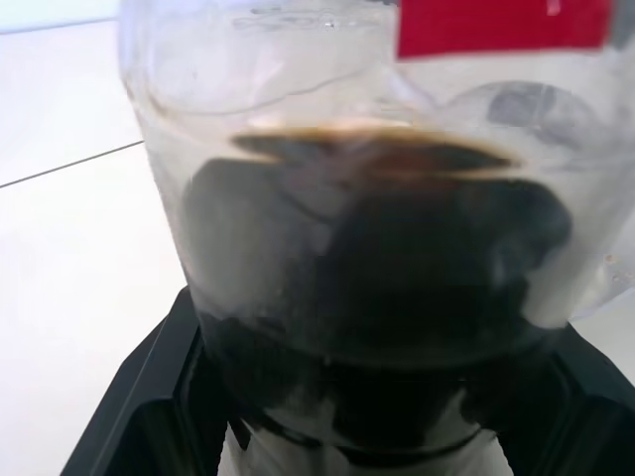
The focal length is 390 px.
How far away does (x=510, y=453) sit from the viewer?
0.080 m

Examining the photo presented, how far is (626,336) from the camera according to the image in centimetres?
12.0

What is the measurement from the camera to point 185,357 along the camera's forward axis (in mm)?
66

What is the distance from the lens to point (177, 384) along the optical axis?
6.1cm

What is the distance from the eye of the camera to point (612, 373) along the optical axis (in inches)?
2.70

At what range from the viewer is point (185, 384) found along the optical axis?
62mm

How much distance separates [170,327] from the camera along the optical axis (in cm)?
7.4

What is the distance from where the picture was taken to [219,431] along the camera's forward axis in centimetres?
7.3

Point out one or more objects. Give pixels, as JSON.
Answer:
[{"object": "drink", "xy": [377, 248]}]
